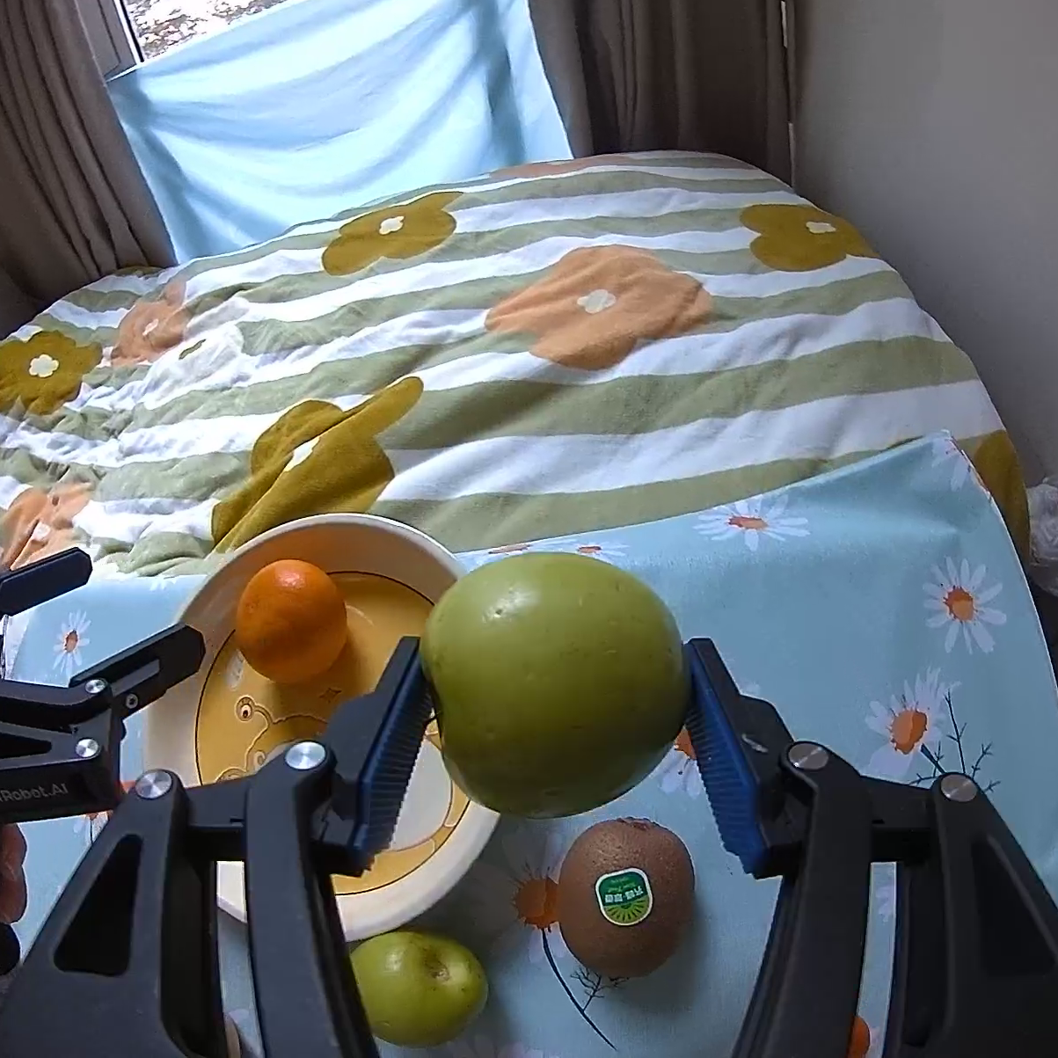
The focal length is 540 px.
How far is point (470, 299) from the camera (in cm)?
71.5
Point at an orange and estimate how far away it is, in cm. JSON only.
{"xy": [288, 627], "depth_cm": 21.0}
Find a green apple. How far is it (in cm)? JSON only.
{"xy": [552, 659], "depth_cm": 9.2}
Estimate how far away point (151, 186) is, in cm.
96.9
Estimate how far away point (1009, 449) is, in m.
0.419
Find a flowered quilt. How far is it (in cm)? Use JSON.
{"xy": [508, 357], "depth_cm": 60.7}
